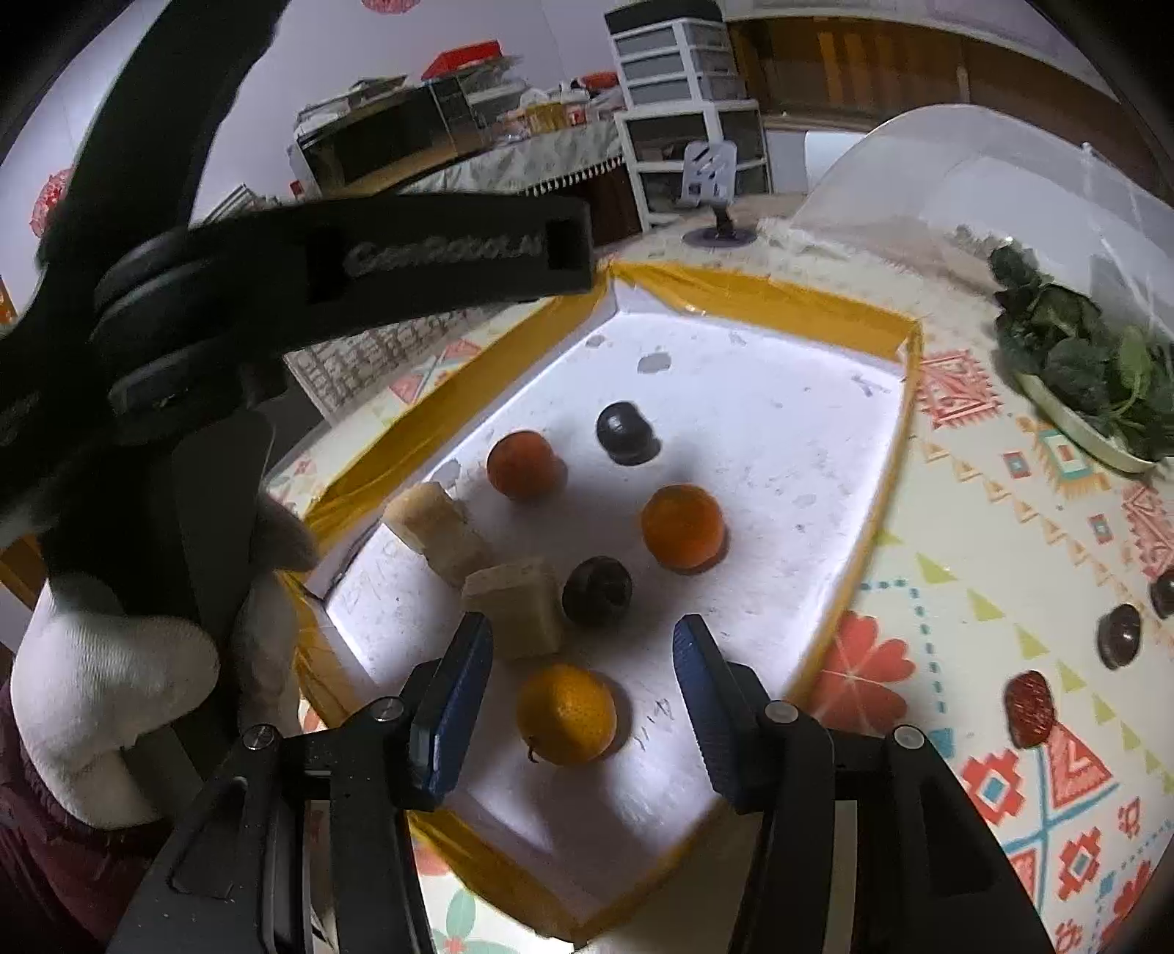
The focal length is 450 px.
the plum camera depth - 0.162 m
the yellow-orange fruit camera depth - 0.127 m
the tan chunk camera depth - 0.153 m
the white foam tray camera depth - 0.224 m
